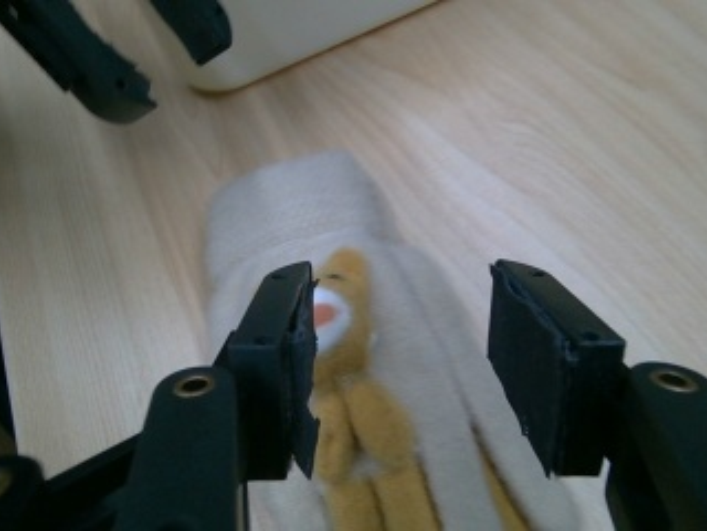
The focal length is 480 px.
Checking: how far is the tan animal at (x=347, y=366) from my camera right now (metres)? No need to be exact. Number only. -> 0.15
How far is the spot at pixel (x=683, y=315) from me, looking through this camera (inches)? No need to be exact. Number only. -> 8
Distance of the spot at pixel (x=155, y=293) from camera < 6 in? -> no
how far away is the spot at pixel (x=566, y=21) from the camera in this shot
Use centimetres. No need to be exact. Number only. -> 29
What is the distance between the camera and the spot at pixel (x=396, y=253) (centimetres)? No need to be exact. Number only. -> 19
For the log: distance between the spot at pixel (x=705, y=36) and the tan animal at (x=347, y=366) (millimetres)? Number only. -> 291
